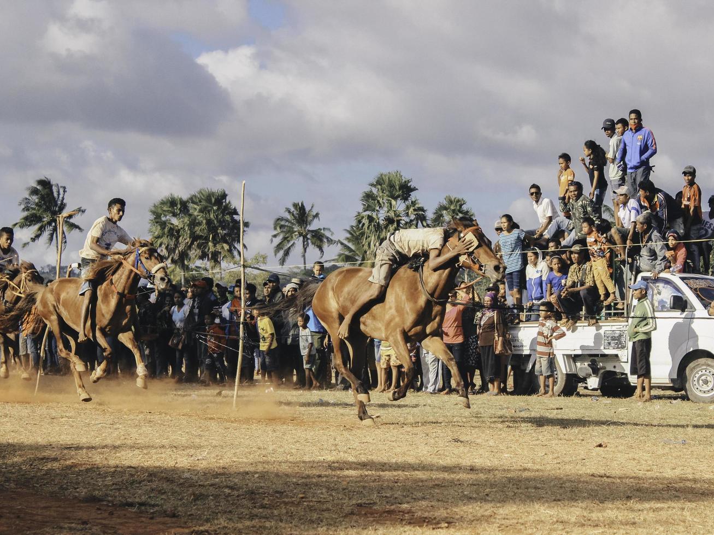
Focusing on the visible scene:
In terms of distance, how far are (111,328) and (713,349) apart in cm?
1026

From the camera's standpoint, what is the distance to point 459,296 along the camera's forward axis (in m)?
19.2

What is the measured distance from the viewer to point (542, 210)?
19027 millimetres

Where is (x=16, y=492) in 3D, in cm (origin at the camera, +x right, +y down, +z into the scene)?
(-276, 183, 735)

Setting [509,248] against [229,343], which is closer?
[509,248]

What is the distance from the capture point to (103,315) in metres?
15.0

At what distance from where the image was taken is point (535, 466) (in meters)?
8.70

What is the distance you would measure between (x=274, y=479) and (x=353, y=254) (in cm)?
5442

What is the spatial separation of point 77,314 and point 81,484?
8.48 metres

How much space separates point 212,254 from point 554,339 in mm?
48167

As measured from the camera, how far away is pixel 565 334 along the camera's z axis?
17749 millimetres

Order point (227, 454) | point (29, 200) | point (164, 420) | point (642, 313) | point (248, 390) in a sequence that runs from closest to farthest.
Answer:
point (227, 454), point (164, 420), point (642, 313), point (248, 390), point (29, 200)

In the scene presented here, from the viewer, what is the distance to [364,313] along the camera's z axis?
13270 millimetres

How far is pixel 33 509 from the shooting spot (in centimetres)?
670

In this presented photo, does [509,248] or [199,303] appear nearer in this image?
[509,248]

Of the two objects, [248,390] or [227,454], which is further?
[248,390]

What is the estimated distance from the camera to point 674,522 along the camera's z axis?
21.0ft

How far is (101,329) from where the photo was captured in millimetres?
15065

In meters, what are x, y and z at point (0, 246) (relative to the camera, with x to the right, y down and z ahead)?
(-7.55, -0.45, 19.16)

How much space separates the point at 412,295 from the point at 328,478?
4.85 m

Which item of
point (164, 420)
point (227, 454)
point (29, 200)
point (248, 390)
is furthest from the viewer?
point (29, 200)

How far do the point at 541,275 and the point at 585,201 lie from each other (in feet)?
5.95

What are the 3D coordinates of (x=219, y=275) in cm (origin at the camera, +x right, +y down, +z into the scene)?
(-910, 53, 6031)
